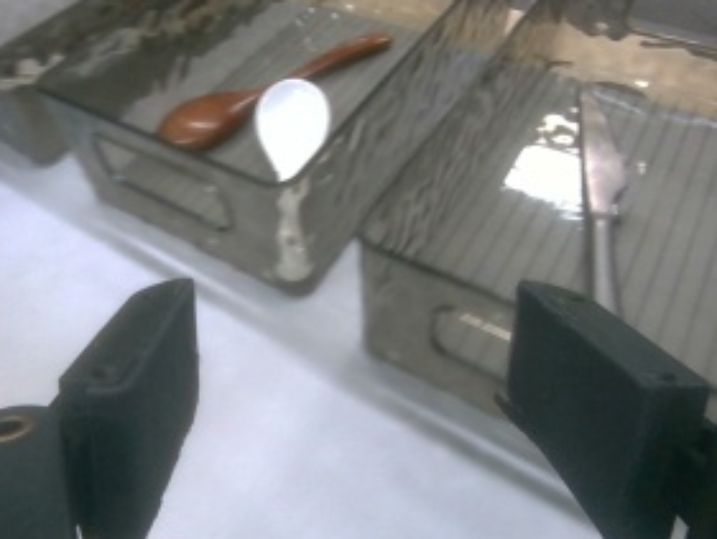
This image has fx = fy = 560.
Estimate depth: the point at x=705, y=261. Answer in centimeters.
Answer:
28.1 centimeters
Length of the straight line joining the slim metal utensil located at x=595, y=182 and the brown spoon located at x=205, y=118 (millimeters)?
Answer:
223 millimeters
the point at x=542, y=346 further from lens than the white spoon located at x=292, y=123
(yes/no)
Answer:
no
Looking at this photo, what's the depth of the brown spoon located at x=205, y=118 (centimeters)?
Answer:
32.8 centimeters
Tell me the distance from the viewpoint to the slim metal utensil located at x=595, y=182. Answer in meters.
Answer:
0.310 meters
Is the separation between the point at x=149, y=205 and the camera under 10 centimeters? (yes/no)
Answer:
no
